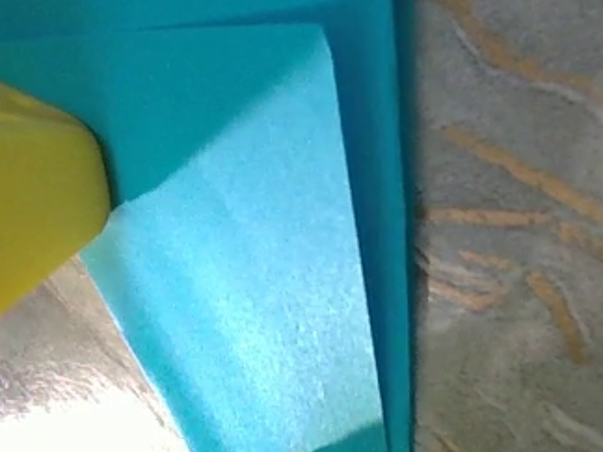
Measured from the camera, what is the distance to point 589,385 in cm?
6.2

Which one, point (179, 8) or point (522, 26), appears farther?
point (179, 8)

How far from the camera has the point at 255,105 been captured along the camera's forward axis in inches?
3.10

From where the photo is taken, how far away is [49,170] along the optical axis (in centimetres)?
9.5

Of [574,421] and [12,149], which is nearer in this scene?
[574,421]

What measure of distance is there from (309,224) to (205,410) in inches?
1.44

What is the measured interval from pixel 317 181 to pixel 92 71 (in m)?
0.04

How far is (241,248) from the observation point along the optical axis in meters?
0.09

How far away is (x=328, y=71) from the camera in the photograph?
71mm

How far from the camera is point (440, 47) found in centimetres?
6.4

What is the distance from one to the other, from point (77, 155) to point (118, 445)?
54 millimetres

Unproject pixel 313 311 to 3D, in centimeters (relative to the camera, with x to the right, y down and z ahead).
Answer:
(0.1, 0.9, 8.0)

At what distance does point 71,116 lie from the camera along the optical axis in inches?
4.12

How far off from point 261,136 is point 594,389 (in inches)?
1.62

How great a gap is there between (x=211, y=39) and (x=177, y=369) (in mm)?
47

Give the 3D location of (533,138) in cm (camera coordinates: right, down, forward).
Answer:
(1.9, -0.7, 6.1)

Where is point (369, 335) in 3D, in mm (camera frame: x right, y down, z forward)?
(7, 11, 76)

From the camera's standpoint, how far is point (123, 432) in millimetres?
121

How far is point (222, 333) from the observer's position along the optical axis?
0.09 metres
